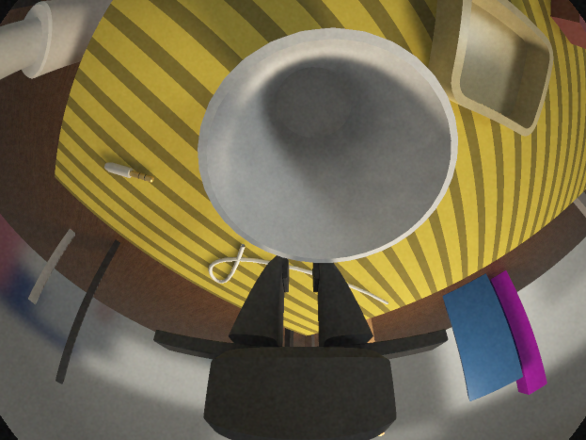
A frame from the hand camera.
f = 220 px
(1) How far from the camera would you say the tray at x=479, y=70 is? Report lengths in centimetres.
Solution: Its depth is about 10.6 centimetres.
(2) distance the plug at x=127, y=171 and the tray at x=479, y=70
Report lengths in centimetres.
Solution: Just about 34.5 centimetres.
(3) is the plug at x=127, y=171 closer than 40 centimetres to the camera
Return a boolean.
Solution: True
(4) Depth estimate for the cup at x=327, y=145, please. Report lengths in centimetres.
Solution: 15.4 centimetres.
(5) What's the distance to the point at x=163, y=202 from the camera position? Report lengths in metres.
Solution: Looks like 0.217 metres.
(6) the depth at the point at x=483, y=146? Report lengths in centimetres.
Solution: 15.7 centimetres, roughly.
